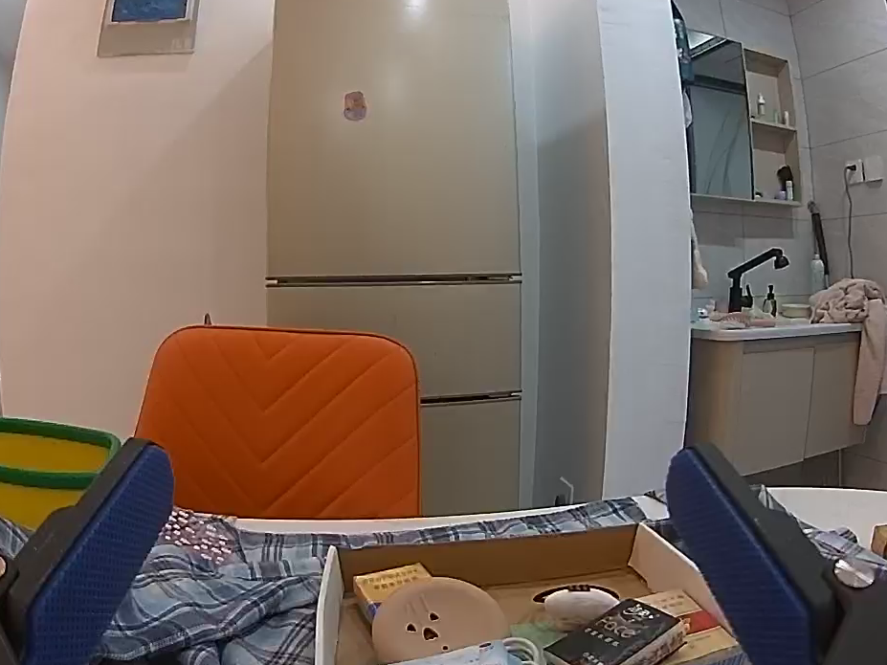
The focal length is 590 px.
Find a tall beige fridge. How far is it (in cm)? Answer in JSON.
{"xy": [394, 176], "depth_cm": 119.1}
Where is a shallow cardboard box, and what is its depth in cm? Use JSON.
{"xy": [633, 561], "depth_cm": 40.5}
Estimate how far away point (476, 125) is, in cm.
122.5
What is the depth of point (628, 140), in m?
1.368
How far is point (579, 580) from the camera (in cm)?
40.1
